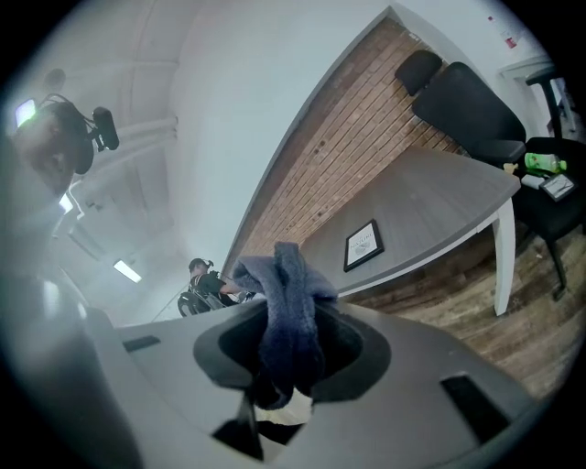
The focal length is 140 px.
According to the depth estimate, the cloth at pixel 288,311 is 7.6cm from the camera.
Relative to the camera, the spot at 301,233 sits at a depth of 141.9cm.
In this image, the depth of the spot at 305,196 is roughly 117.5cm.
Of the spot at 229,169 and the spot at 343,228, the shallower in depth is the spot at 343,228.
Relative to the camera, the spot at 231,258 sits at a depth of 248.9cm.
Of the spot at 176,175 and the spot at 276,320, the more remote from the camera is the spot at 176,175.
